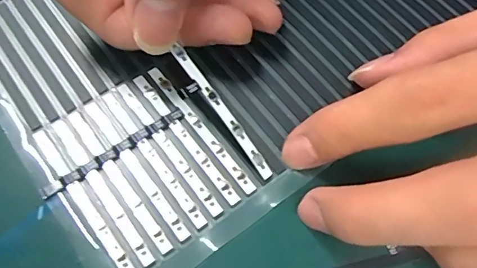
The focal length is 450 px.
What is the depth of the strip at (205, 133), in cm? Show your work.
Edges: (152, 69), (253, 192)
Real size ≈ 5.6 cm
Apparent size = sqrt((253 - 152)^2 + (192 - 69)^2) = 159 px
Distance = focal length * real size / apparent size = 450 * 5.6 / 159 = 15.8 cm
